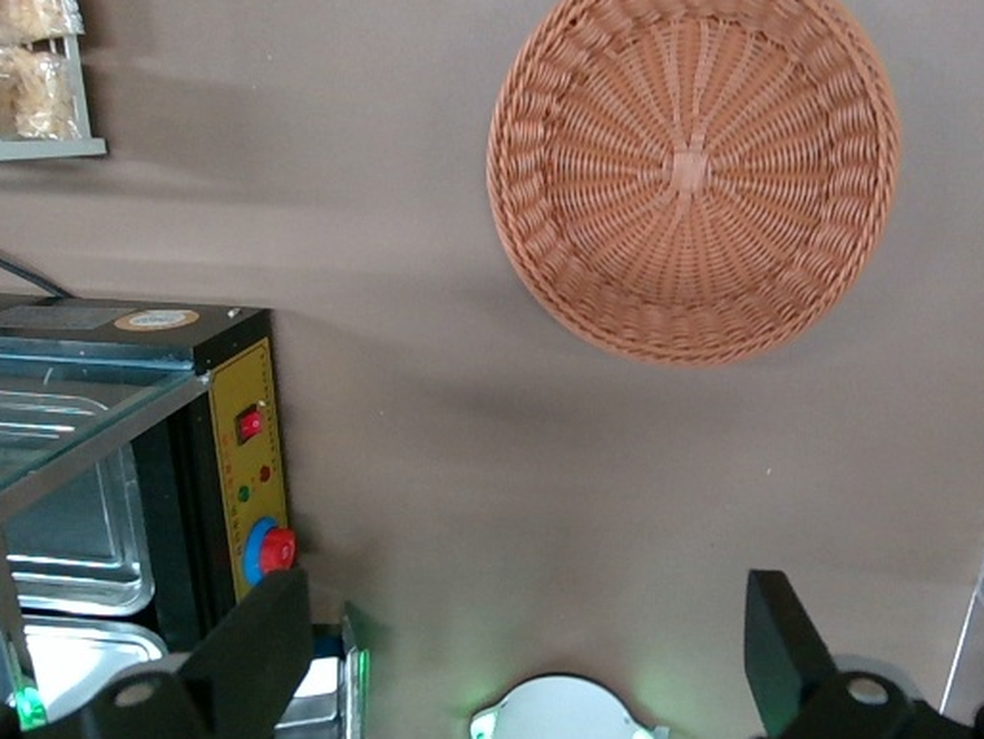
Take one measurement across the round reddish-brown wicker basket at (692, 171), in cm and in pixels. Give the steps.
Real size ≈ 28.9 cm
Opposite edges: (489, 156), (896, 156)
Size in the image = 896 − 489 = 407 px
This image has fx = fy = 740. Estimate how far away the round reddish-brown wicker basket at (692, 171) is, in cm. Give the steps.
Depth = focal length × real size / size in the image = 740 × 28.9 / 407 = 52.5 cm
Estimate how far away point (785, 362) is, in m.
0.626
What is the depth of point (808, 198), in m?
0.573
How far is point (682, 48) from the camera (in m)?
0.549
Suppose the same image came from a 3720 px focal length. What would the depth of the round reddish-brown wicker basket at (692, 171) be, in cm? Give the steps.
Depth = focal length × real size / size in the image = 3720 × 28.9 / 407 = 264.1 cm
